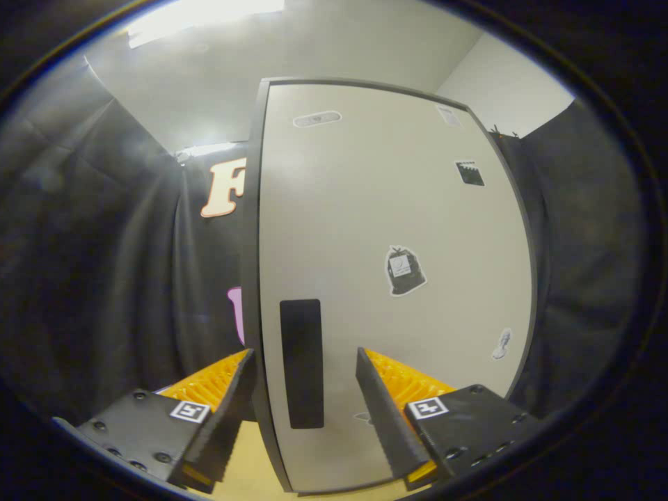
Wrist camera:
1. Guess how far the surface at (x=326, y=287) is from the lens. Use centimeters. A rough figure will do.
Around 17 centimeters.
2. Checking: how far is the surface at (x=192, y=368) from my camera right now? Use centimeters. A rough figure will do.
Around 62 centimeters.
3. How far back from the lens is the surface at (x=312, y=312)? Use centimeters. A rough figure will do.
Around 16 centimeters.
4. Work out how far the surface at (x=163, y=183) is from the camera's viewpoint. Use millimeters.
Around 706 millimeters.
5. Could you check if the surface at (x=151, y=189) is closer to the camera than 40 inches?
Yes.
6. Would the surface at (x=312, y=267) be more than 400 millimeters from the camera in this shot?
No.
